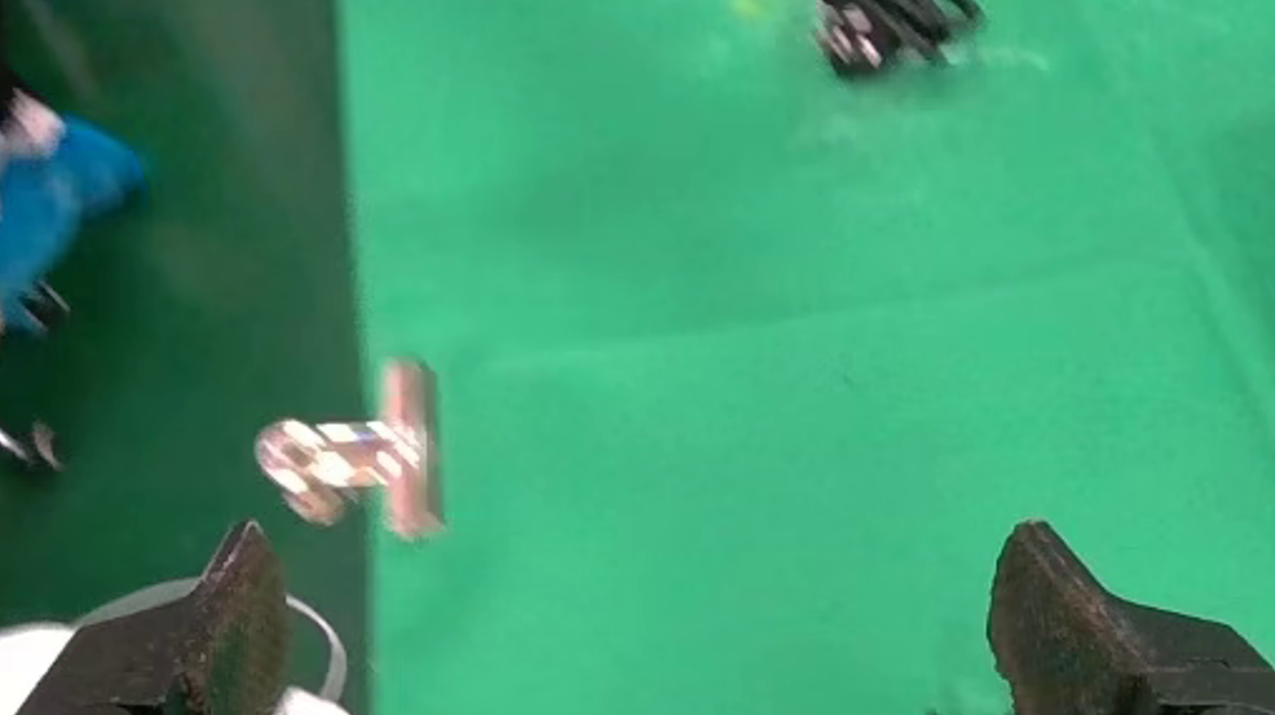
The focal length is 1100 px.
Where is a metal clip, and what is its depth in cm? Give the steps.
Location: (330, 460)
Edges: (257, 457), (435, 447)
Span in the image = √((435 - 257)² + (457 - 447)²) = 178 px
Physical span ≈ 6.4 cm
Distance from the camera = focal length · physical span / span in the image = 1100 · 6.4 / 178 = 39.6 cm
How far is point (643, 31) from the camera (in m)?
0.508
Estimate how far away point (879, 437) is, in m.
0.406
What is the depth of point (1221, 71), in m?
0.468
